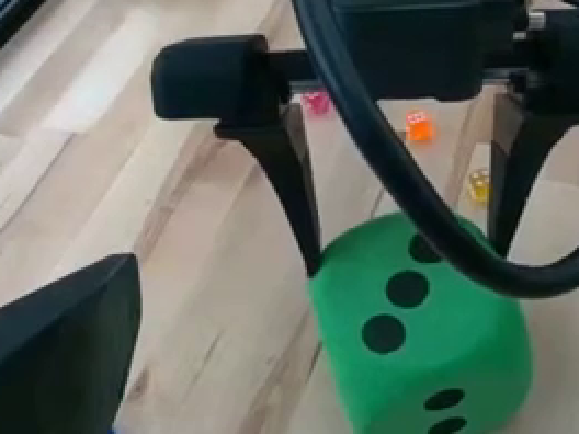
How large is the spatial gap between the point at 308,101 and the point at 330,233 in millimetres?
110

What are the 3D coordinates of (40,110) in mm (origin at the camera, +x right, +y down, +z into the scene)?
(-185, -80, 533)

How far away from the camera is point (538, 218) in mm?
384

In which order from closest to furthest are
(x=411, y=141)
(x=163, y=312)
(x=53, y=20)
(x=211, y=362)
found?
(x=211, y=362), (x=163, y=312), (x=411, y=141), (x=53, y=20)

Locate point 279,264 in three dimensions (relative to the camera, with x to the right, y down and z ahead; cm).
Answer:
(-0.5, 2.6, 40.4)

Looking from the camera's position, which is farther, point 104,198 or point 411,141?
point 104,198

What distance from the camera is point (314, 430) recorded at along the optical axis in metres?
0.342

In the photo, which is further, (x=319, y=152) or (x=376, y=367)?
(x=319, y=152)

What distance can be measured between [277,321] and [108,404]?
0.286m

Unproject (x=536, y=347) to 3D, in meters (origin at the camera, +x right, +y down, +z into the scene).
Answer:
(0.119, 0.062, 0.341)

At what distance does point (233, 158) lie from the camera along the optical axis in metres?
0.460

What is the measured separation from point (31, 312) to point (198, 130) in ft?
1.328

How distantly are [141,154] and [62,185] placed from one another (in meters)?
0.056

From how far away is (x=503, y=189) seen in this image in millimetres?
278

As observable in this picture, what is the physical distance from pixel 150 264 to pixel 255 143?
6.94 inches

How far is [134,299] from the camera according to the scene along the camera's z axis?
0.108m

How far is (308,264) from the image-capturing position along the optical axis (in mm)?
306

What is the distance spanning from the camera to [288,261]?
404 millimetres

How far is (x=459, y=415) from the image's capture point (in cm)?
29.0

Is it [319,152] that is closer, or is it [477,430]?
[477,430]

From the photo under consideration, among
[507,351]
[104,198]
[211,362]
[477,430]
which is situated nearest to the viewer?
[507,351]

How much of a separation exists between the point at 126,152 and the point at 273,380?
20.4cm

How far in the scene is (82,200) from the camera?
0.468 m
